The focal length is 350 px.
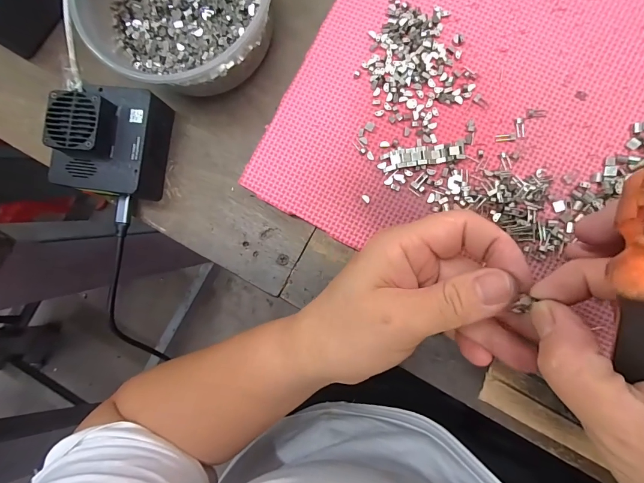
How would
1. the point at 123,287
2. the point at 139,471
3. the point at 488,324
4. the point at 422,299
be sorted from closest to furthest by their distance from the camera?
the point at 422,299 < the point at 488,324 < the point at 139,471 < the point at 123,287

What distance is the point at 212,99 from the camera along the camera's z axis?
28.2 centimetres

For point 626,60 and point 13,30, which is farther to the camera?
point 13,30

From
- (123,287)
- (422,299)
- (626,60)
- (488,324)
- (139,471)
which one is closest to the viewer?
(422,299)

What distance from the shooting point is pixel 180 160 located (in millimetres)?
285

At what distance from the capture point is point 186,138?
0.285 metres

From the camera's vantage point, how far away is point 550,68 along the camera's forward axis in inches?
9.47

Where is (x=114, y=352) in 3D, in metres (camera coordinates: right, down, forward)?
(-0.700, 0.374, 1.184)

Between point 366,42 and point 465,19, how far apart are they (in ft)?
0.233

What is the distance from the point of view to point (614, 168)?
230 millimetres

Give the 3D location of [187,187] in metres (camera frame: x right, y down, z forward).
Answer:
(-0.108, -0.043, 0.281)

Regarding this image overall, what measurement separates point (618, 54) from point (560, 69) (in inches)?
1.48

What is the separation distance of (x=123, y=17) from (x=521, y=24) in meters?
0.286

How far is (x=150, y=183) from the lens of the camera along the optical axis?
0.877 feet

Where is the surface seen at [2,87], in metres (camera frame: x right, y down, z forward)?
(-0.283, -0.137, 0.310)

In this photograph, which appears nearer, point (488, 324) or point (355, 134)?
point (488, 324)

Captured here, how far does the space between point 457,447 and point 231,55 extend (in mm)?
381

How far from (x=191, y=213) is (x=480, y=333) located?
0.220 meters

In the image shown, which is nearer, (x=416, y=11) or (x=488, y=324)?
(x=488, y=324)

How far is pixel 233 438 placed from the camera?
0.235 m

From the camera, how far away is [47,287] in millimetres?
519

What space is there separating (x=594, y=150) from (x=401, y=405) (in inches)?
14.07

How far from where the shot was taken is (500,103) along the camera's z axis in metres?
0.243
